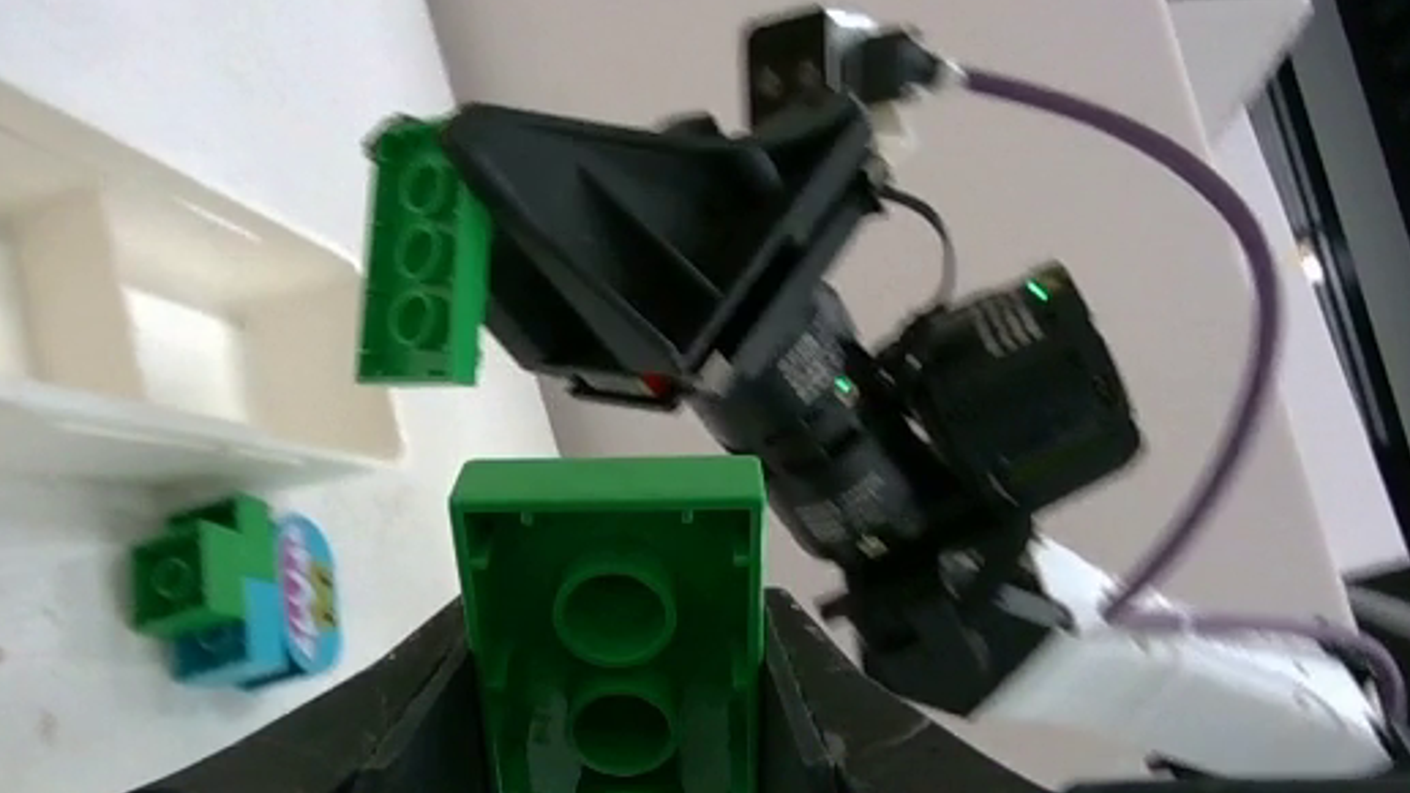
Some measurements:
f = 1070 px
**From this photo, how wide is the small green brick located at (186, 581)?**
The small green brick located at (186, 581): about 4 centimeters.

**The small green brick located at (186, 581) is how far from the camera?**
Somewhere near 35 centimeters.

